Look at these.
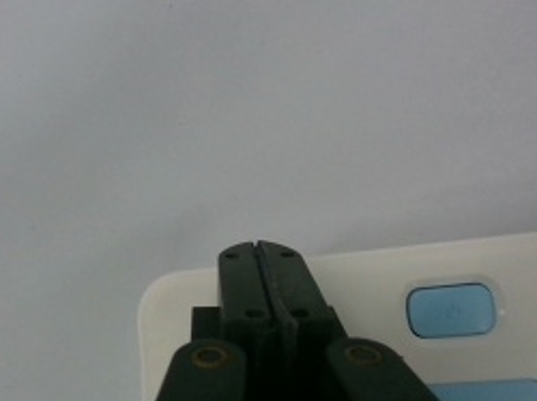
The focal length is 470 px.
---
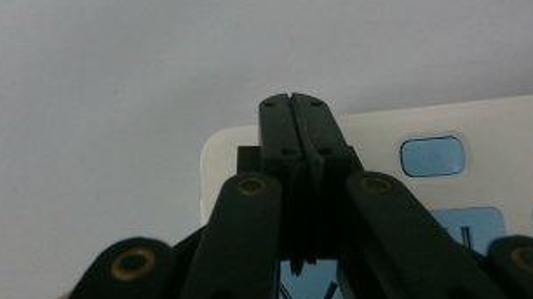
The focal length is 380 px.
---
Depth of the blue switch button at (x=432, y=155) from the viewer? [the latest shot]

Roughly 11.5 centimeters from the viewpoint.

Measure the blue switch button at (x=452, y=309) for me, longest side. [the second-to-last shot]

1.9 centimeters or so.

